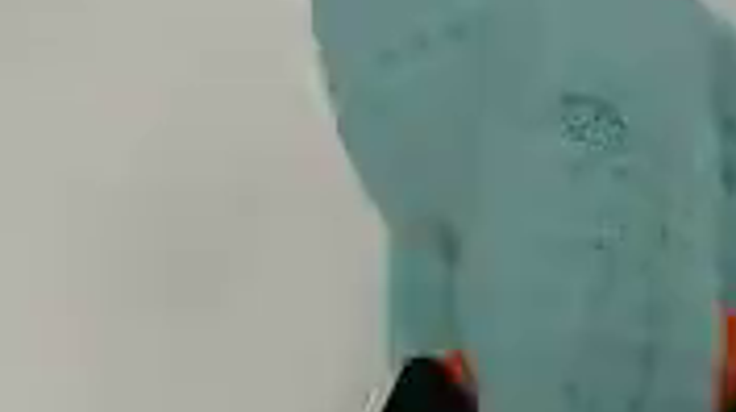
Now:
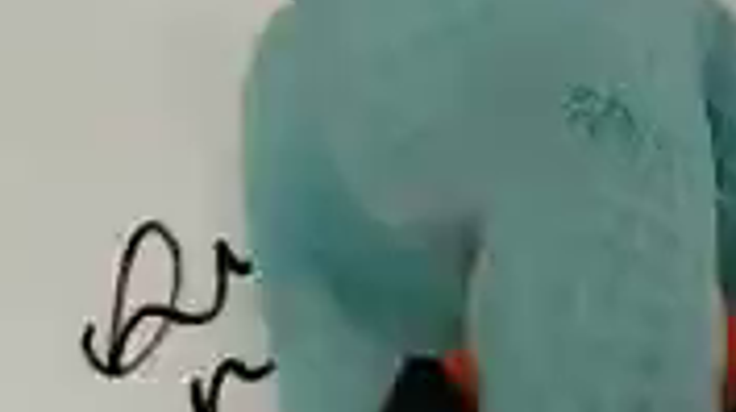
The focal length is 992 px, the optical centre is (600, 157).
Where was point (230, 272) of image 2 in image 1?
out of view
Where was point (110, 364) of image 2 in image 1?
out of view
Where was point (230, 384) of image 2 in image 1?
out of view
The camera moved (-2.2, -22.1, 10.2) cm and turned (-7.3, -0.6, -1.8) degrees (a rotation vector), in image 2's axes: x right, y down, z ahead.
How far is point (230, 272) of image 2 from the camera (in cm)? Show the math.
Same point in image 1: out of view, so can't triangulate
Depth by eye: about 22.0 cm
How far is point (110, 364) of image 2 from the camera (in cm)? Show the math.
Same point in image 1: out of view, so can't triangulate
Depth by eye: about 21.7 cm
